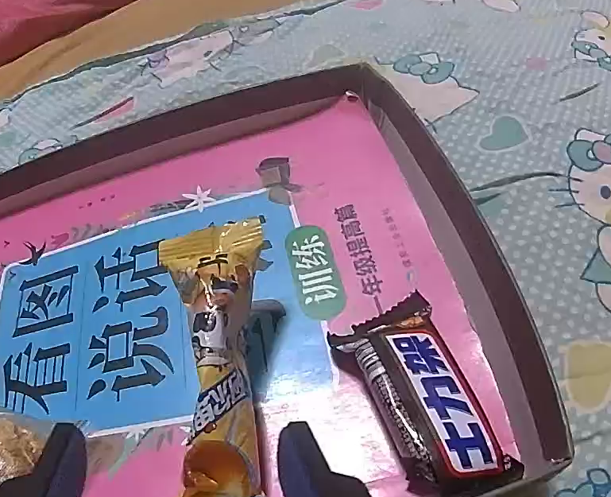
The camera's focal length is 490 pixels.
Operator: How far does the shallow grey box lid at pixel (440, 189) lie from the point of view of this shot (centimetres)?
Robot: 21.2
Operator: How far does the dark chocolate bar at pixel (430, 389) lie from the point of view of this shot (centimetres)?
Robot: 15.1
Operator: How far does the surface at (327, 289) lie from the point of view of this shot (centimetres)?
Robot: 20.6
